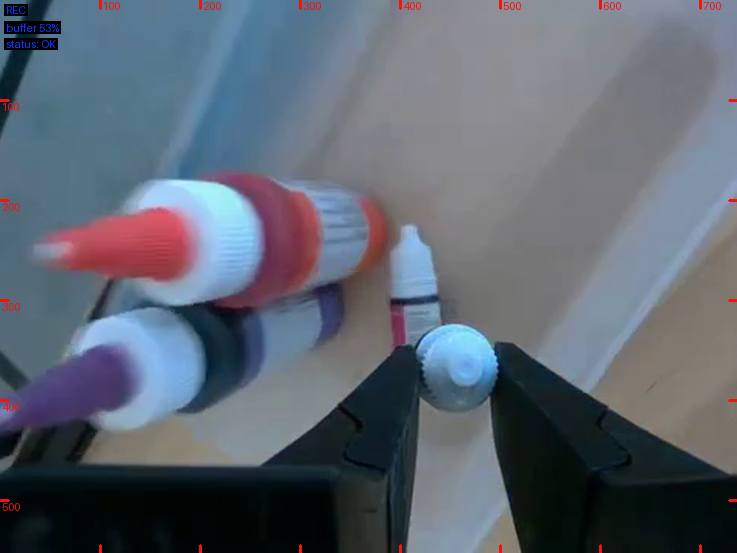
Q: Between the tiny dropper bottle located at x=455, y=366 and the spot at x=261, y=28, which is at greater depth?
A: the spot at x=261, y=28
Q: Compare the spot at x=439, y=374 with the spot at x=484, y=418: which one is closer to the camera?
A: the spot at x=439, y=374
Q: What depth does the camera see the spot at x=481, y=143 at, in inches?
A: 6.8 inches
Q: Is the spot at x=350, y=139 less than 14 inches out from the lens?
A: yes
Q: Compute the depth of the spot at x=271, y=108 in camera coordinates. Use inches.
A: 7.8 inches
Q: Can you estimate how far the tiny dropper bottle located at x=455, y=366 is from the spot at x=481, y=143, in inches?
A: 4.1 inches
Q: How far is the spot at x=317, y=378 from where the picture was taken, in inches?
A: 8.1 inches
